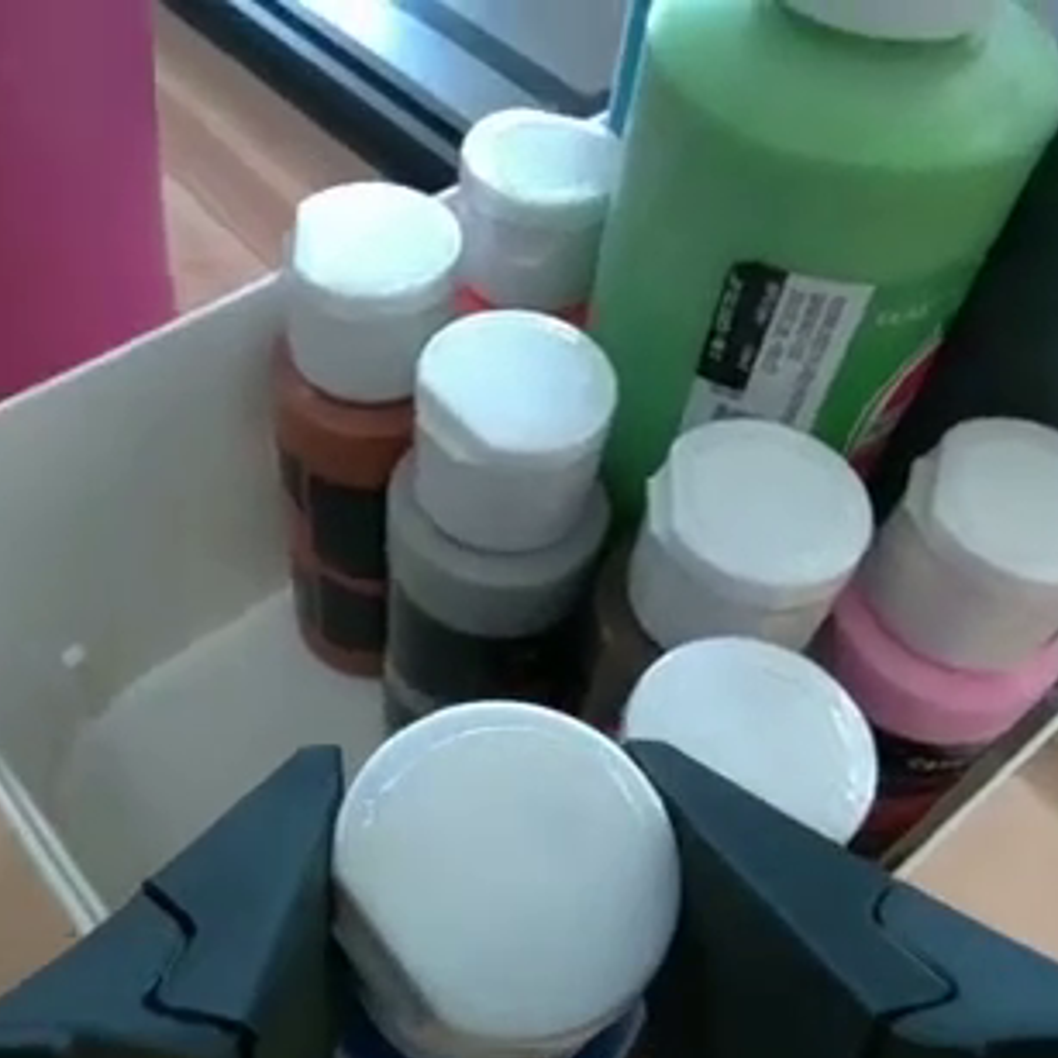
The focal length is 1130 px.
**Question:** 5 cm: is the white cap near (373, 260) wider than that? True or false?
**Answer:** false

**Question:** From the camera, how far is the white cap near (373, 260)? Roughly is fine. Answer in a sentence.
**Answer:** In this image, the depth of the white cap near (373, 260) is roughly 0.16 m.

